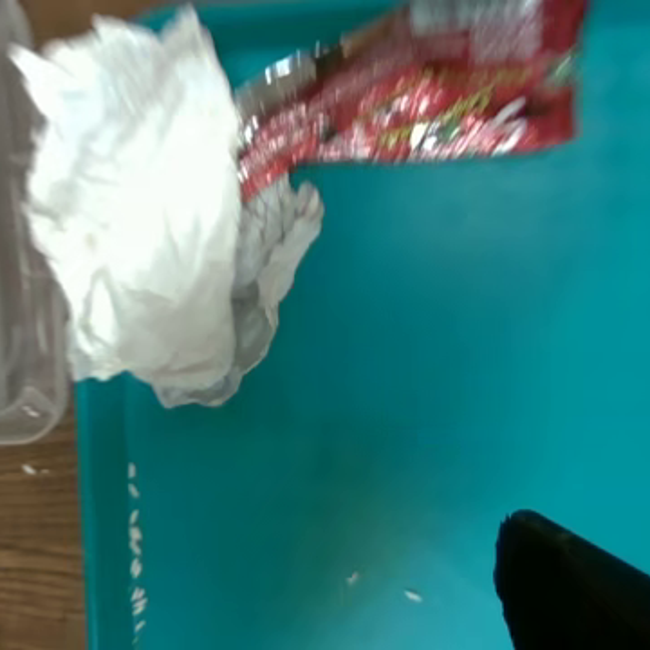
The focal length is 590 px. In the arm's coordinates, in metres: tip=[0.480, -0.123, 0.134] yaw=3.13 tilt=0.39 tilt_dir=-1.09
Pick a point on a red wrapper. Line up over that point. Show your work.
Red wrapper: at (450, 89)
Where the gripper would land: (304, 372)
Offset right in the image ≈ 0.047 m
Offset up in the image ≈ 0.099 m
Image right, in the arm's axes = (cos(yaw), sin(yaw)) = (cos(3.13), sin(3.13)) = (-1.000, 0.012)
Image up, in the arm's axes = (-sin(yaw), cos(yaw)) = (-0.012, -1.000)
Move = offset right · image right + offset up · image up = 0.047 · (-1.000, 0.012) + 0.099 · (-0.012, -1.000) = (-0.048, -0.098) m
Goal = tip + move = (0.480, -0.123) + (-0.048, -0.098) = (0.432, -0.221) m
Distance to move = √((-0.048)² + (-0.098)²) = 0.109 m
Lined up before moving (within 0.02 m)? 0.109 ≥ 0.02, so no
